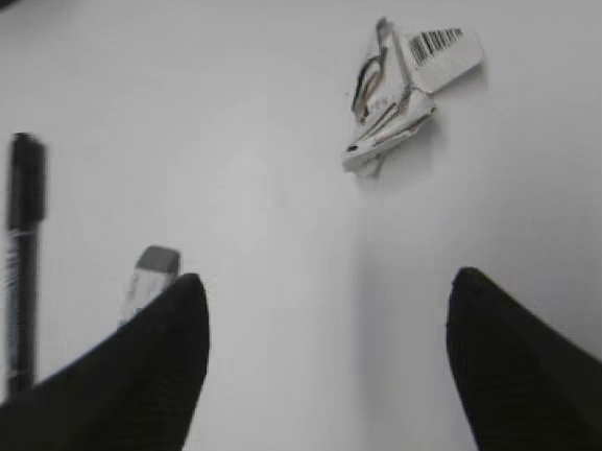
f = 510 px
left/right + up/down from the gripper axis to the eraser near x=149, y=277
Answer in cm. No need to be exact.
Left: 8 cm, then down: 5 cm
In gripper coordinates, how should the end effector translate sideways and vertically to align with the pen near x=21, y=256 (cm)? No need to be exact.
Left: 13 cm, then down: 4 cm
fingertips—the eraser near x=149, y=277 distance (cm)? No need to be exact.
13 cm
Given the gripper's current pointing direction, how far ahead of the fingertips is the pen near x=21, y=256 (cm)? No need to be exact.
10 cm
